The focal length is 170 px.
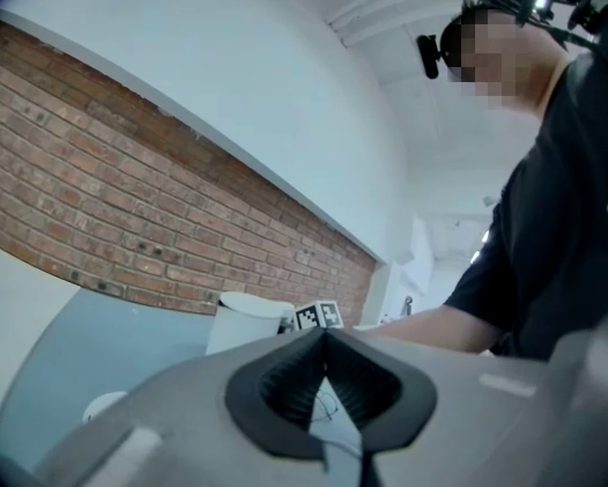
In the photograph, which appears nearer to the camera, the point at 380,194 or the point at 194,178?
the point at 194,178

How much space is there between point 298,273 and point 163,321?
71.9 cm

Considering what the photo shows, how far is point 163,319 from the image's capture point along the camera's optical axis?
489 millimetres

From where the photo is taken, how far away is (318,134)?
84.1 centimetres

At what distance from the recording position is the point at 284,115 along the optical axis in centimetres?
68.0

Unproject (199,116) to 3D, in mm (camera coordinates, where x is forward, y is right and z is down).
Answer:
(454, -353, -417)

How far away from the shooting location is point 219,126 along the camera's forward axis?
0.51m

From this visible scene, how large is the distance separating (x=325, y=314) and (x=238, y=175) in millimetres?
676

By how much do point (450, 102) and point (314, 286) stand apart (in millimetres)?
2419

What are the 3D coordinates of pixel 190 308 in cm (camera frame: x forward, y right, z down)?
(63.0, -47.1, 26.6)

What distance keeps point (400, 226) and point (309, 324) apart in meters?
1.80

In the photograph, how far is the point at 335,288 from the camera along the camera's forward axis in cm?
131.7

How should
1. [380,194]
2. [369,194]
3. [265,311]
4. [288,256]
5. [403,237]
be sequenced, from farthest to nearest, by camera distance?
[403,237] > [380,194] > [369,194] > [288,256] > [265,311]

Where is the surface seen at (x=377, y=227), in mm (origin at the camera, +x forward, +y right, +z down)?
(1449, 647, -144)

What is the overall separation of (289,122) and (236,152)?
0.968 feet

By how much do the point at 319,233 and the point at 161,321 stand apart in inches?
37.01

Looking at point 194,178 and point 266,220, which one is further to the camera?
point 266,220

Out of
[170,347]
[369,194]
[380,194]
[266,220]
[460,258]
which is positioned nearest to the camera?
[170,347]

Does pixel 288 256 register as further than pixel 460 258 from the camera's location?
No

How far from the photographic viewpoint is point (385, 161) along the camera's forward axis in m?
1.47

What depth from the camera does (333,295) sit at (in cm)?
130.5

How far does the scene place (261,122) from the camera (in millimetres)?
615

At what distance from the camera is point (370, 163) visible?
49.68 inches
